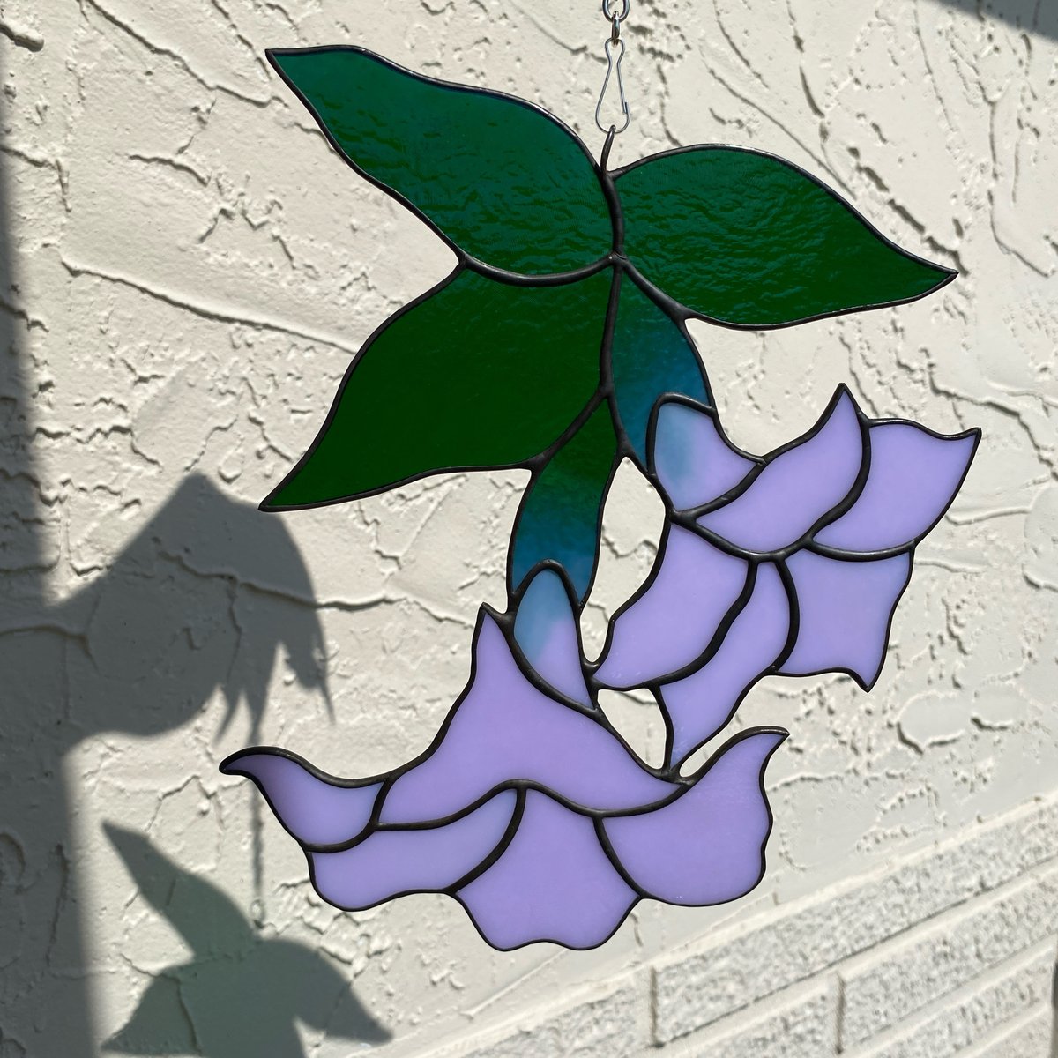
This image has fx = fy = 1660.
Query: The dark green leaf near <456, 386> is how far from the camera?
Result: approximately 46.6 cm
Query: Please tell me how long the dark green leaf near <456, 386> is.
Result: approximately 11.2 cm
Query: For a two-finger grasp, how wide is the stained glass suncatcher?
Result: approximately 23.2 cm
